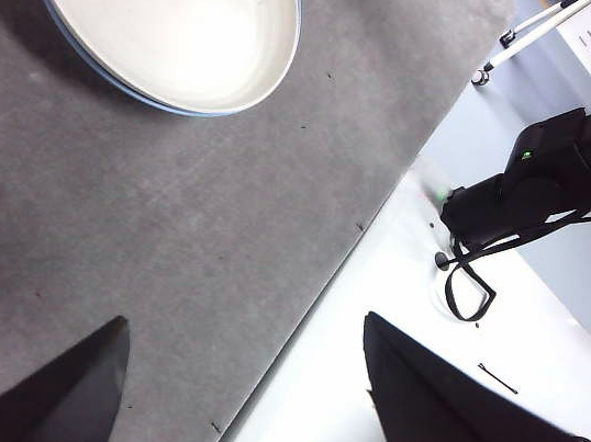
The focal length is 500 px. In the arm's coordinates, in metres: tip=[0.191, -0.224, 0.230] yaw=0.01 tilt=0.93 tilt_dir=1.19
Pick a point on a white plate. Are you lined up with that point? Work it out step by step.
White plate: at (174, 10)
Going straight down, the gripper lands at: (83, 409)
Error right in the picture ≈ 0.020 m
Error up in the picture ≈ 0.295 m
Picture right, in the arm's axes = (cos(yaw), sin(yaw)) = (cos(0.01), sin(0.01)) = (1.000, 0.010)
Picture up, in the arm's axes = (-sin(yaw), cos(yaw)) = (-0.010, 1.000)
Move = error right × picture right + error up × picture up = 0.020 × (1.000, 0.010) + 0.295 × (-0.010, 1.000) = (0.017, 0.295) m
Target = tip + move = (0.191, -0.224) + (0.017, 0.295) = (0.208, 0.071) m
Length of the move = √(0.017² + 0.295²) = 0.295 m
Lined up (within 0.02 m)? 0.295 ≥ 0.02, so no
